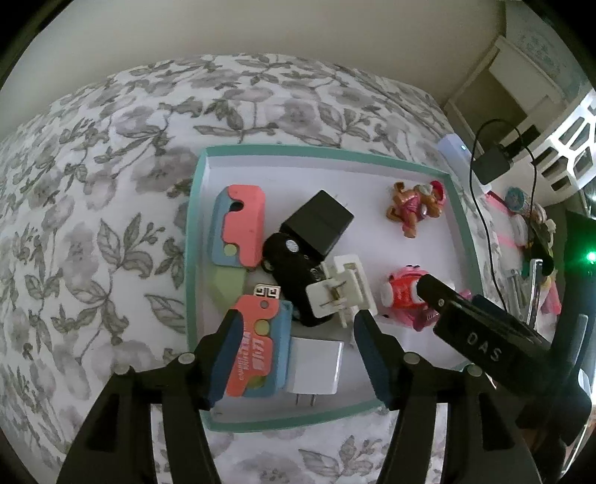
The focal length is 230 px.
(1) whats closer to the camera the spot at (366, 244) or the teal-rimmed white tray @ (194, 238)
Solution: The teal-rimmed white tray @ (194, 238) is in front.
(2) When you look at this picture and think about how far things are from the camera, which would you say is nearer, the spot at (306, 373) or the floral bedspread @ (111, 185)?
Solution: The spot at (306, 373) is closer.
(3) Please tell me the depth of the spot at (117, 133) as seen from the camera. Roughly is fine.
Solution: 193 millimetres or so.
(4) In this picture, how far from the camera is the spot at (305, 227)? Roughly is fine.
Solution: Estimated at 172 millimetres.
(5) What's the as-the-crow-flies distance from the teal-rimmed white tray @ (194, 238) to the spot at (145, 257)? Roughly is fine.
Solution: They're about 58 millimetres apart.
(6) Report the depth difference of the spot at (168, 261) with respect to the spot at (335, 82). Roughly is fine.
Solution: My estimate is -117 millimetres.
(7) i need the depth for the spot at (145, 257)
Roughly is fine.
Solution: Maybe 172 millimetres.
